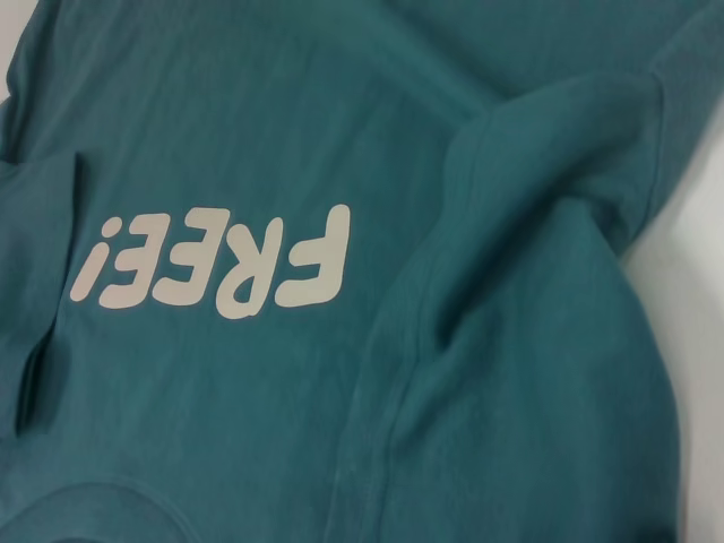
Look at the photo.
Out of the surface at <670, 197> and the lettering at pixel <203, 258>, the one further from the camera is the lettering at pixel <203, 258>.
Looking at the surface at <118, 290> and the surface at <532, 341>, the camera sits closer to the surface at <532, 341>.
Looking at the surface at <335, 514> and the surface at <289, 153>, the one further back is the surface at <289, 153>.
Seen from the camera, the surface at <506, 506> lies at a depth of 212 mm.
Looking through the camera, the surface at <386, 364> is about 261 mm away.
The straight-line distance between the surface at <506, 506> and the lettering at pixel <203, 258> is 194 mm.
